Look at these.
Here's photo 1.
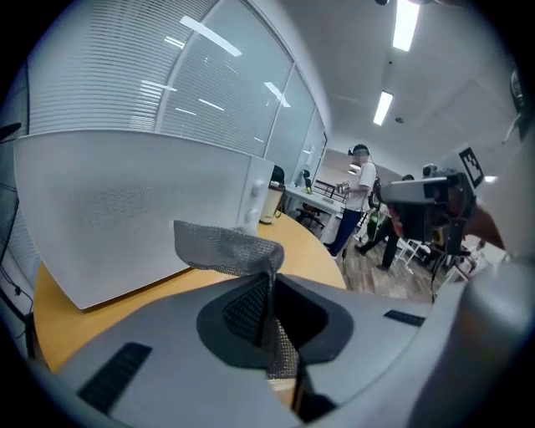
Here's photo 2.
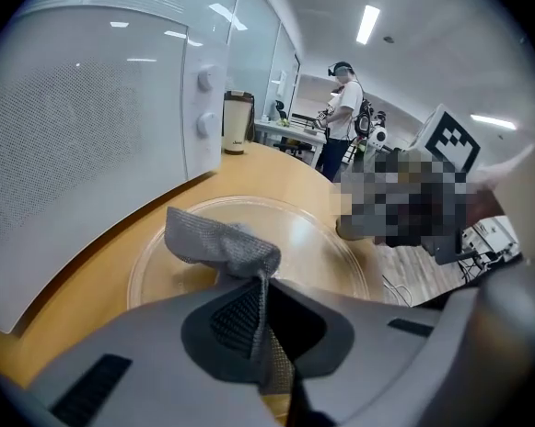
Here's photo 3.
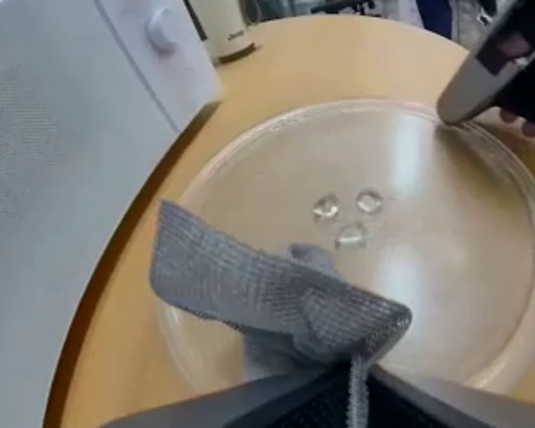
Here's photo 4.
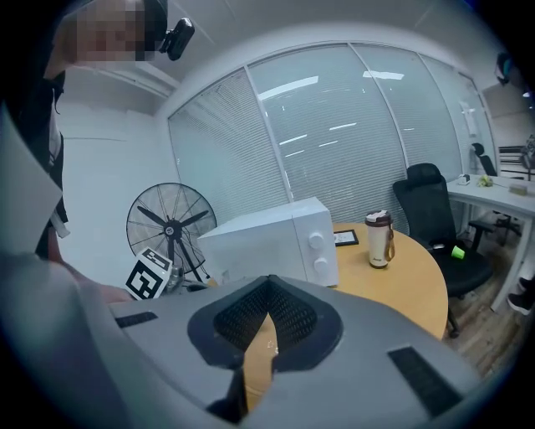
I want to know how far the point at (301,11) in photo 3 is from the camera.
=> I'd estimate 2.13 metres.
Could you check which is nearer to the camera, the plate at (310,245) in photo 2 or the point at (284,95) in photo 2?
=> Looks like the plate at (310,245) in photo 2.
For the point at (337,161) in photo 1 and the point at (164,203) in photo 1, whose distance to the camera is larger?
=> The point at (337,161) in photo 1 is the farther one.
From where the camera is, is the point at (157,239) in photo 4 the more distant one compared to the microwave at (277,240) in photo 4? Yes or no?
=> yes
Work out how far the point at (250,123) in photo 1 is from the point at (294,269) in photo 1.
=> Somewhere around 1.22 metres.
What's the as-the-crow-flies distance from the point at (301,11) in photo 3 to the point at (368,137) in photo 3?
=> Around 2.65 metres.
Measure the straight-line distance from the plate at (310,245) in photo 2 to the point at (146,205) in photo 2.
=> 0.26 metres or so.
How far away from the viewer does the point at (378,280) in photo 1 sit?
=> It's about 1.43 metres away.
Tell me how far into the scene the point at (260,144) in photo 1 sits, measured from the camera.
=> Approximately 1.26 metres.
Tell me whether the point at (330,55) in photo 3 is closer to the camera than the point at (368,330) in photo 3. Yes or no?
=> no
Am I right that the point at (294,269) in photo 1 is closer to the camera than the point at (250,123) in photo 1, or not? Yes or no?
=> yes
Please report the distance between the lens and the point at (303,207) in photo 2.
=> Somewhere near 0.25 metres.
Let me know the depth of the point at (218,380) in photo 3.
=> Looks like 0.13 metres.
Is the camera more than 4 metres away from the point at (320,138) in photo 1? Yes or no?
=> no
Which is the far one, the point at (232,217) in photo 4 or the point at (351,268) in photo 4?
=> My answer is the point at (232,217) in photo 4.
